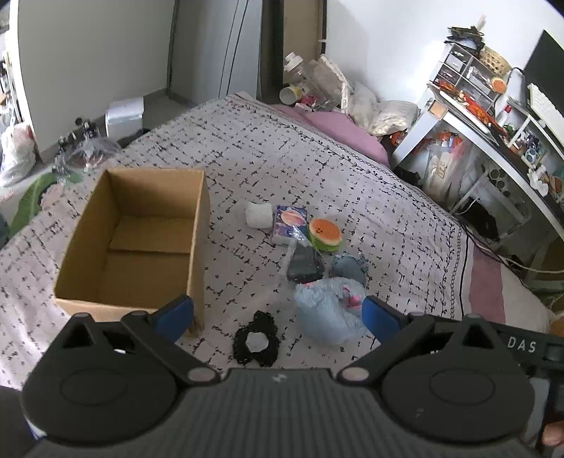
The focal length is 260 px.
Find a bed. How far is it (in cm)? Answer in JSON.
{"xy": [317, 169], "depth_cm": 52.8}
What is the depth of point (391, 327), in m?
0.103
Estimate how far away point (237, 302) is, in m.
0.323
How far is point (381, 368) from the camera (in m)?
0.060
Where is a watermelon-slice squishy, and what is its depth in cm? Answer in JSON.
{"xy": [324, 234], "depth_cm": 39.4}
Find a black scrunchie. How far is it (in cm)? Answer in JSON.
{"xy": [257, 339], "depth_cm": 28.5}
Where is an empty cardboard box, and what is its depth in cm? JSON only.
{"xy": [134, 240], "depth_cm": 34.1}
